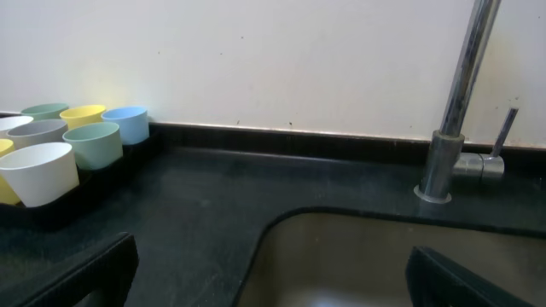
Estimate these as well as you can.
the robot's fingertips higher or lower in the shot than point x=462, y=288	higher
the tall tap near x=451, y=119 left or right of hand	right
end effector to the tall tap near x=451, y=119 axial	26.4cm
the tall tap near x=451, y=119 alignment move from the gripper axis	right: 22.4cm, down: 5.3cm
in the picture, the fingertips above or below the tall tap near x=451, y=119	below
